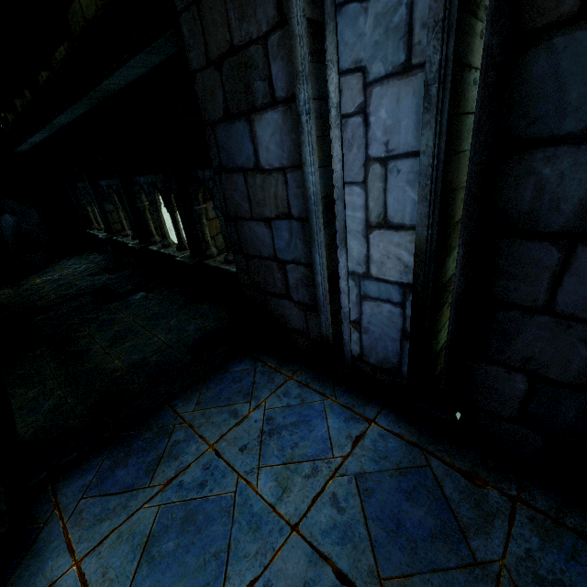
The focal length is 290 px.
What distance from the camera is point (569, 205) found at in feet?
4.83

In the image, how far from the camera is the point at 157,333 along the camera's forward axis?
6336 millimetres

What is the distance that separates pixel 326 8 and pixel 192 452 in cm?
346

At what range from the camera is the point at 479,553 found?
175 cm

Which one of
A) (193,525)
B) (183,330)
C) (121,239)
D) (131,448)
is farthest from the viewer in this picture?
(121,239)

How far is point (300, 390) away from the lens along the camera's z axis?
3.11 meters

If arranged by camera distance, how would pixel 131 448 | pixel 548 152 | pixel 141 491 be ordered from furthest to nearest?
pixel 131 448, pixel 141 491, pixel 548 152

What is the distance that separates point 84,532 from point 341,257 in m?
2.84

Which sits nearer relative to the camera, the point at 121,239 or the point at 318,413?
the point at 318,413

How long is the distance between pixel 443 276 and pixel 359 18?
70.7 inches

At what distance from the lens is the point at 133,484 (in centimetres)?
240

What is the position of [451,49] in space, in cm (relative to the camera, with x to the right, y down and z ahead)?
(84, -129, 155)

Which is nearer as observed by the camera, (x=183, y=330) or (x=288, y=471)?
(x=288, y=471)

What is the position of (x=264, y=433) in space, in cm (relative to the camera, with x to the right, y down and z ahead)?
(-26, 128, 269)

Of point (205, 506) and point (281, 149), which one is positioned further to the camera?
point (281, 149)

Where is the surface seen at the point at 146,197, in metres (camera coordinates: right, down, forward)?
(-4.23, -2.75, 8.43)

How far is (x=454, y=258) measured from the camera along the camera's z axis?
2.45 meters

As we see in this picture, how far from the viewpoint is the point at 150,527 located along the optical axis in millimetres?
2098

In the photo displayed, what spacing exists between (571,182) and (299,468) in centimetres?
252

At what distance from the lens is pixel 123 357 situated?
224 inches

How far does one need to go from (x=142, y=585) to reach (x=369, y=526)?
1.46 m

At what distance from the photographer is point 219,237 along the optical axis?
25.1 ft

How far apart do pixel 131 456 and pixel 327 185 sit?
2.97 meters
